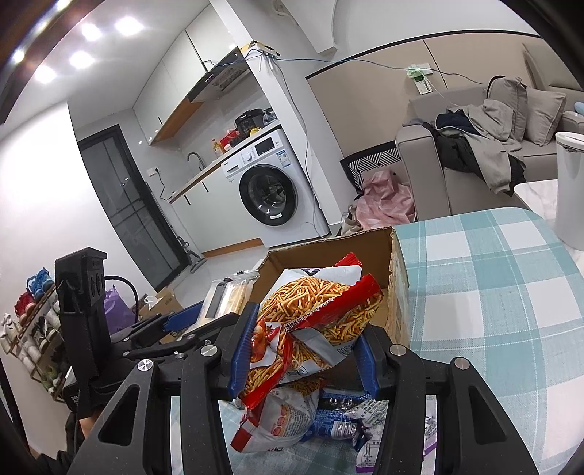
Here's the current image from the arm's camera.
Q1. Compute the depth of pixel (235, 244) in camera coordinates. Measure in centimetres. Digits only.
A1. 237.2

Q2. What distance is the crinkly chip bag @ (314, 311) from the camera at (centimetres)? Digits only.
A2. 9.5

Q3. Report the depth value at pixel (456, 237). Measure in centimetres. Digits only.
A3. 35.0

